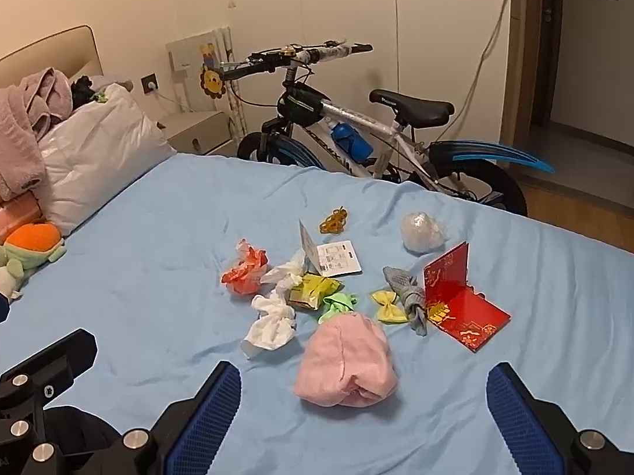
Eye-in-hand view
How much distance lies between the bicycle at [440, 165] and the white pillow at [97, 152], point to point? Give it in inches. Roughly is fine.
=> That's roughly 40 in.
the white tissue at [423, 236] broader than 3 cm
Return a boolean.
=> True
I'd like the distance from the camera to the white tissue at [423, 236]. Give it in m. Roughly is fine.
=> Roughly 0.56 m.
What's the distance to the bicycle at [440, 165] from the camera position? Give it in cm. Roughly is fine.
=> Depth: 104 cm.
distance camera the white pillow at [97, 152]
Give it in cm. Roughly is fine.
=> I'd say 76 cm.
